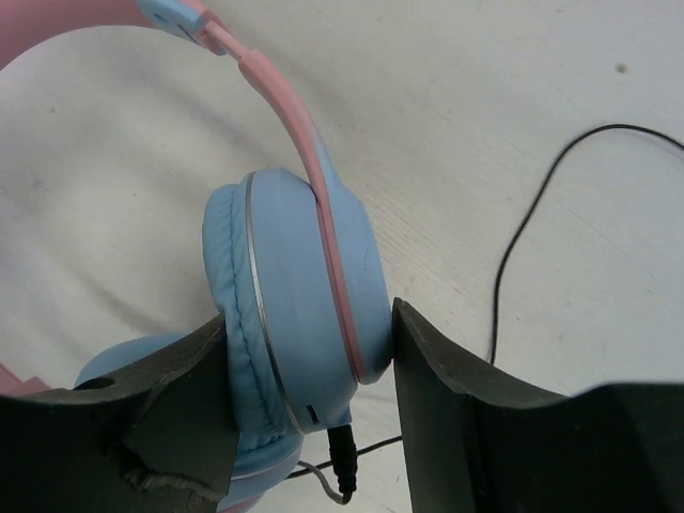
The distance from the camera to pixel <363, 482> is 11 inches.
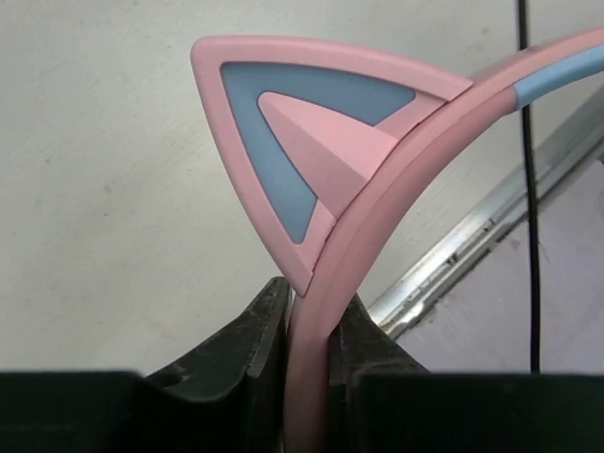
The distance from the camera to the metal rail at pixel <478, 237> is 16 inches.
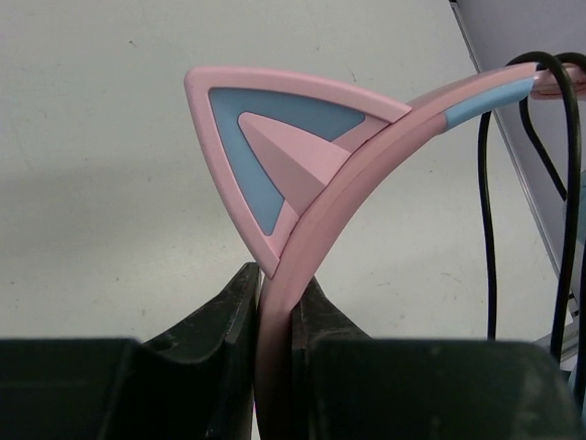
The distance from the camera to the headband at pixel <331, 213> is 4 inches.
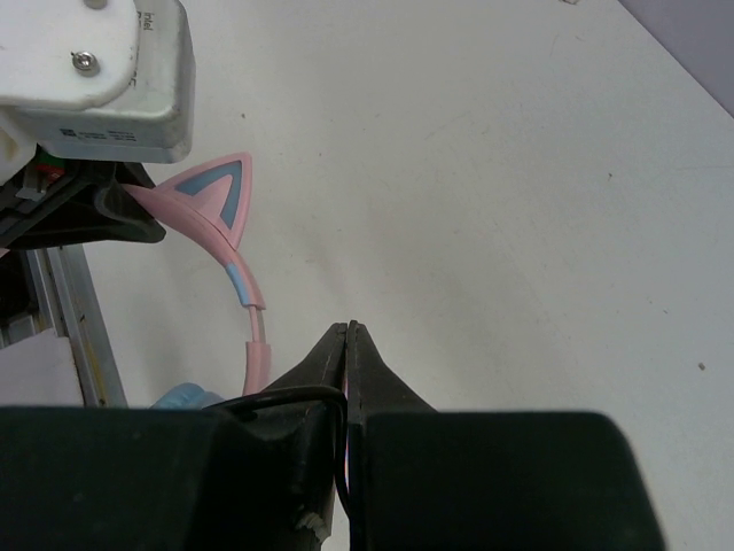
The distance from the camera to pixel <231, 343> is 17 inches.
